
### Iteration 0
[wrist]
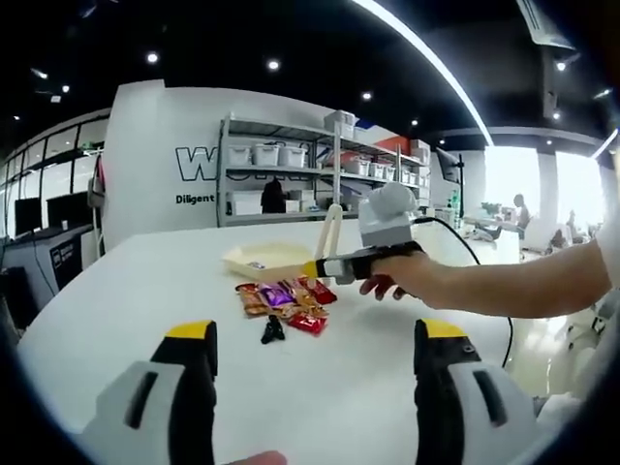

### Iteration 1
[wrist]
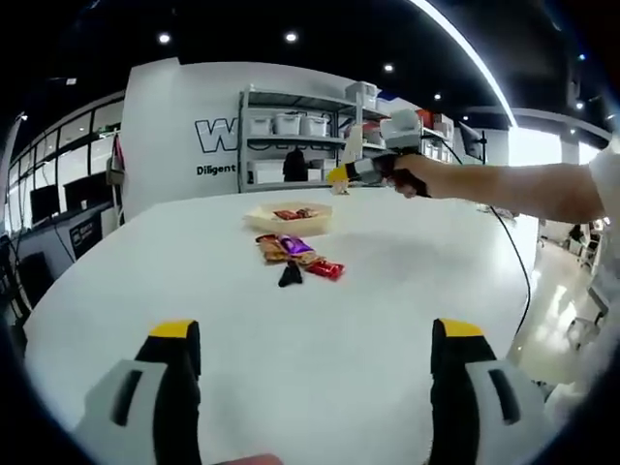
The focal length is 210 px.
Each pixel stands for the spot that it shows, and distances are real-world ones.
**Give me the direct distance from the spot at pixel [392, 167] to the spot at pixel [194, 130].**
~2.61 m.

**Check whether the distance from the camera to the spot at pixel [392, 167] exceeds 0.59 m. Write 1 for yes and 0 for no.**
0

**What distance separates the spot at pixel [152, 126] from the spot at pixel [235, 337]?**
~2.77 m.

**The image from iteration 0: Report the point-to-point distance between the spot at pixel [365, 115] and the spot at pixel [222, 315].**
~4.28 m.

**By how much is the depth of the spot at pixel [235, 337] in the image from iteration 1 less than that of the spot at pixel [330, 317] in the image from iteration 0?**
0.12 m.

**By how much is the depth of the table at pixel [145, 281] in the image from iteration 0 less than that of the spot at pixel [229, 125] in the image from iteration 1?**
1.89 m.

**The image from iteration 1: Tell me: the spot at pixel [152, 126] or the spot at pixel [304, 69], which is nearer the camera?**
The spot at pixel [152, 126].

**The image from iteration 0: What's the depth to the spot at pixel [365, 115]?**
~3.54 m.

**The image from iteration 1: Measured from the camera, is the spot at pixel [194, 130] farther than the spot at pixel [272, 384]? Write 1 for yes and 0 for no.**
1

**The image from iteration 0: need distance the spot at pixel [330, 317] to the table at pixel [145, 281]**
~0.39 m.

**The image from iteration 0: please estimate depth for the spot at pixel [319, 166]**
~3.05 m.

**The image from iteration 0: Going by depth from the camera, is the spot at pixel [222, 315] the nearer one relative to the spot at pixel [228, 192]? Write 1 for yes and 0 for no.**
1

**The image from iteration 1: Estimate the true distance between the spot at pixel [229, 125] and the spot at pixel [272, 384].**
~2.77 m.

